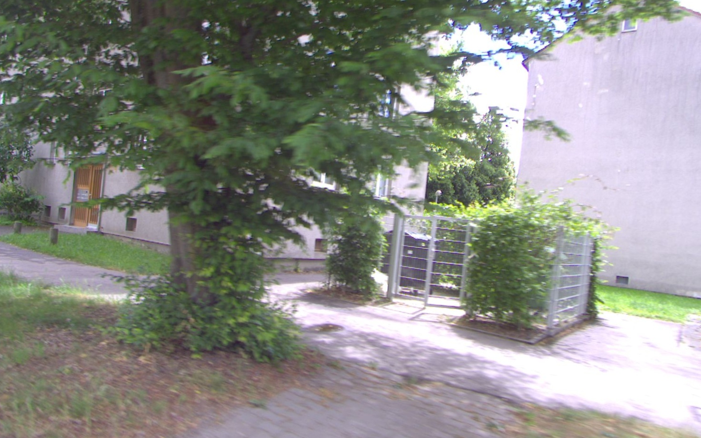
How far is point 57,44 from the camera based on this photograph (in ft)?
9.64

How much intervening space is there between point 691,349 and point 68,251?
41.1ft

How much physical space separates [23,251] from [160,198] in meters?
8.66

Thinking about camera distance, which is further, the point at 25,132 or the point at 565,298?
the point at 565,298

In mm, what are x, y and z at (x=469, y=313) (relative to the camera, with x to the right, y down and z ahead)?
(2165, 1660, 8465)

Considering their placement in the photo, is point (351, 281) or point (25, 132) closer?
point (25, 132)

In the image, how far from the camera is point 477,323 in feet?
25.5

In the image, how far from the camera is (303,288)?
9.71 metres

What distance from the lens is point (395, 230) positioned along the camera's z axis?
31.2 ft

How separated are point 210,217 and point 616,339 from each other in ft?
24.8

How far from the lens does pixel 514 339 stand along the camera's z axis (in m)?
6.94

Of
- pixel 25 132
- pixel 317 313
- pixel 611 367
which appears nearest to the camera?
pixel 25 132

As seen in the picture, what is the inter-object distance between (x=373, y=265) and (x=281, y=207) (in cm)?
551

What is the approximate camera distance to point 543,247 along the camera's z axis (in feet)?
25.4

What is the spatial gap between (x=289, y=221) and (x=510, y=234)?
4257 mm

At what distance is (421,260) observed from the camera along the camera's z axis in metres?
9.19

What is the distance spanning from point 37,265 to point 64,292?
3.31 m

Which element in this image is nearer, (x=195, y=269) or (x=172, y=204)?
(x=172, y=204)

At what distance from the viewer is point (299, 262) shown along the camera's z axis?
12.6 metres

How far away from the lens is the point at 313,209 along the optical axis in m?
3.97

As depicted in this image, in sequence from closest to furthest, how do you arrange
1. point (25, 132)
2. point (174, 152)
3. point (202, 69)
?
point (202, 69) < point (174, 152) < point (25, 132)

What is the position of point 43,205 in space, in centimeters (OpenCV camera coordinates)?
(-1087, -45, 1651)

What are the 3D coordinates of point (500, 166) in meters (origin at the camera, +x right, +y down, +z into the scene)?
(19.89, -6.59, 62.36)
